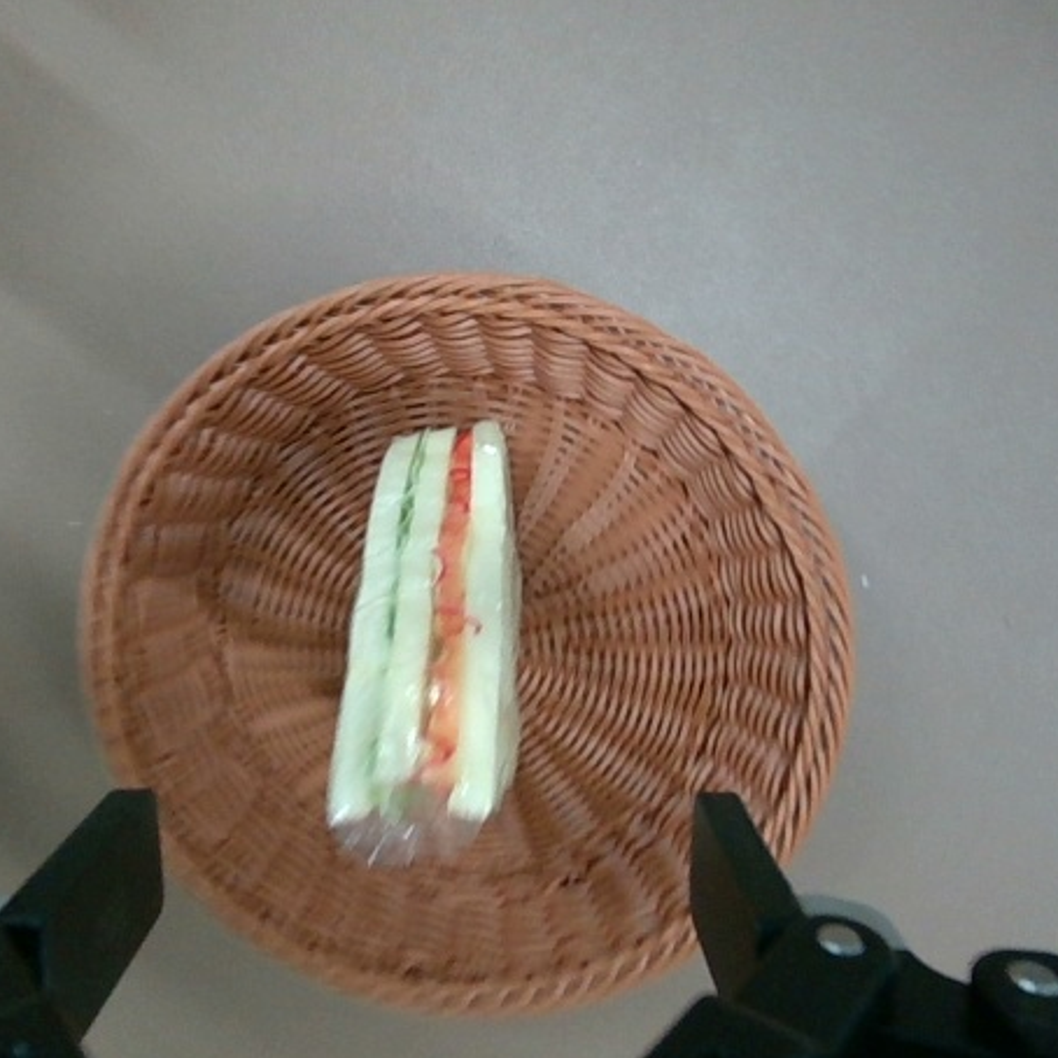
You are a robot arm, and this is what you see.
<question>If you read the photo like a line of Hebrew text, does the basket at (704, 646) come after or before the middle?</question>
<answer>before</answer>
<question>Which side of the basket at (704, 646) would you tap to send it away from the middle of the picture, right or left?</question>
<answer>left</answer>
